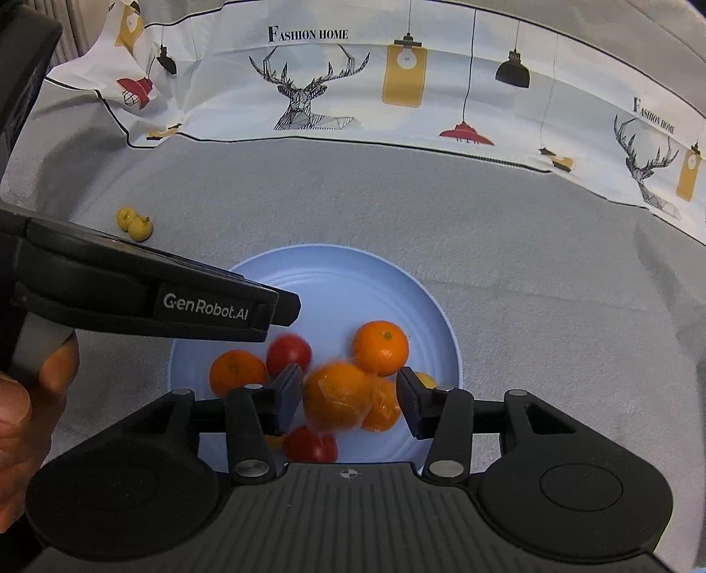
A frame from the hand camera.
The camera sees the orange at pixel 338,397 at a depth of 12.5 cm.
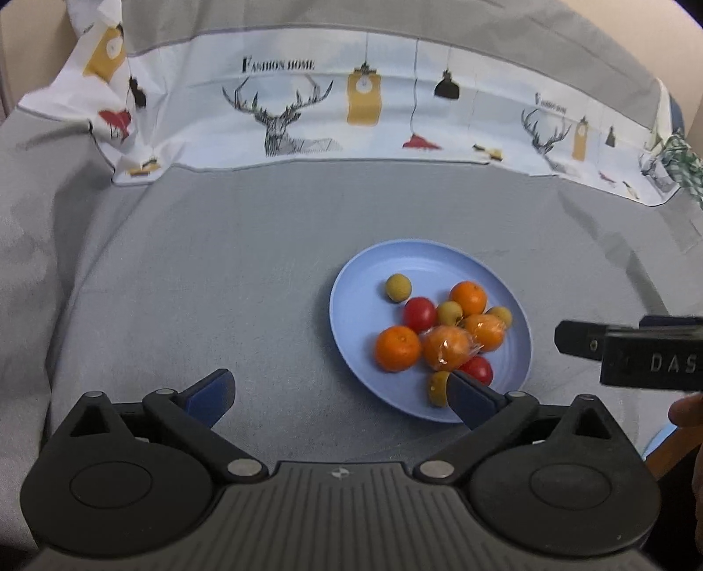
The camera sees the light blue plate at pixel 360,281 at a depth of 32.0 cm.
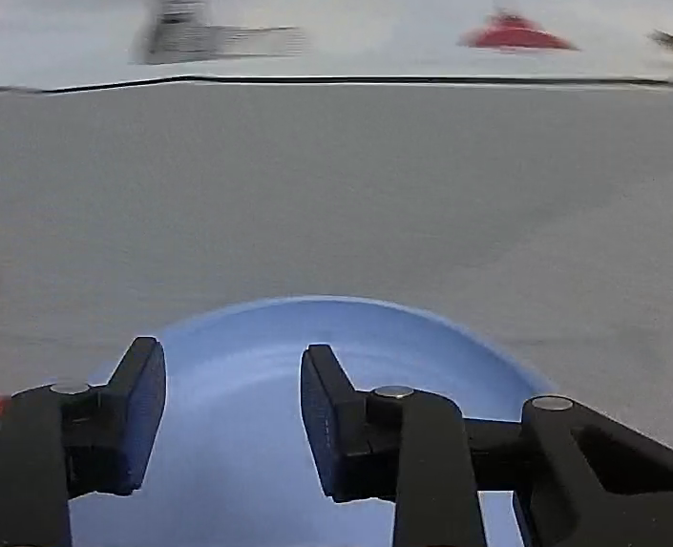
The camera sees the point at 329,307 at a depth of 29.3 cm.
